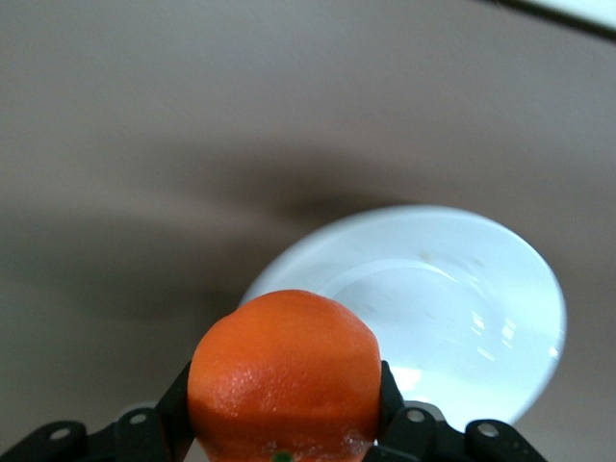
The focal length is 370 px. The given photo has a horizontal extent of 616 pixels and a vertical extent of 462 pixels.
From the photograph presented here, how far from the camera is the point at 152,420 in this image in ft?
0.365

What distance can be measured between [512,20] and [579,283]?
0.644ft

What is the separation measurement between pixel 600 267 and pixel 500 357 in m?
0.099

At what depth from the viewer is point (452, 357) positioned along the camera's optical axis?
0.953 feet

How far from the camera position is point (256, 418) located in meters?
0.117

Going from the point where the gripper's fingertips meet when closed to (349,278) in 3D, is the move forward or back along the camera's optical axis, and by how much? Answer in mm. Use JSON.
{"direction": "forward", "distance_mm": 85}

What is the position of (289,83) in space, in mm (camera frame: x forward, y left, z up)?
(202, 12, 82)

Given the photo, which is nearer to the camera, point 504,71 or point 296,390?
point 296,390

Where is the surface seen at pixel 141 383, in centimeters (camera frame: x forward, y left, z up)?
(27.5, 12.6, -11.0)

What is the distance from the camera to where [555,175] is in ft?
0.789

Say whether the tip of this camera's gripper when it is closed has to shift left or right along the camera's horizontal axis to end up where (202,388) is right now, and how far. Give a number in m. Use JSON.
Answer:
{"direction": "left", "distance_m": 0.026}

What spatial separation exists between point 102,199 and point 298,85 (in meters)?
0.132

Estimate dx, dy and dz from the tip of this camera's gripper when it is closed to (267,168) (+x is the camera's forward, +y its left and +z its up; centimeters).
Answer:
(5.6, 1.6, 10.1)

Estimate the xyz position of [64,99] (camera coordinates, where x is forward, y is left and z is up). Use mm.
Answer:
(194, 129, 71)

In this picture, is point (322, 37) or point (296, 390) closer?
point (296, 390)

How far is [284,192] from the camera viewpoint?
227 millimetres

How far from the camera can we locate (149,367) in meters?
0.270

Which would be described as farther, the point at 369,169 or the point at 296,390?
the point at 369,169

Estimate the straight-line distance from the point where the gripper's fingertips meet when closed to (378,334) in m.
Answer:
0.126

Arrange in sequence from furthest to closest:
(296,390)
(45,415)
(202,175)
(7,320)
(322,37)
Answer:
(45,415), (7,320), (202,175), (322,37), (296,390)

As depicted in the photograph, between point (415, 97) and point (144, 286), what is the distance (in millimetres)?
204

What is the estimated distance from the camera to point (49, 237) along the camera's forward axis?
0.733 ft

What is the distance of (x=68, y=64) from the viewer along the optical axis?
188mm

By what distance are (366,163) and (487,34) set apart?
9.4 cm

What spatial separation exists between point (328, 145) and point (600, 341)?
0.929ft

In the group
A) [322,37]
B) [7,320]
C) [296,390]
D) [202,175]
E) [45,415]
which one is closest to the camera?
[296,390]

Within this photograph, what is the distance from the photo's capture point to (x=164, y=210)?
8.81 inches
